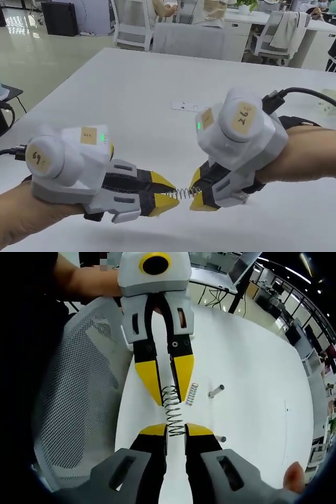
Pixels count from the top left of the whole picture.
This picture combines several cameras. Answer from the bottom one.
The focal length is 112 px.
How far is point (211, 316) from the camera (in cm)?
40.4
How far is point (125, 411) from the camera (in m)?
0.220
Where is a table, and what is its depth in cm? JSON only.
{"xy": [252, 383], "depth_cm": 28.0}
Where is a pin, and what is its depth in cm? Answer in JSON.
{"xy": [215, 391], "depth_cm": 21.8}
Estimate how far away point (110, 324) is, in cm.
21.8
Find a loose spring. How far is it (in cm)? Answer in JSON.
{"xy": [192, 393], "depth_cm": 25.0}
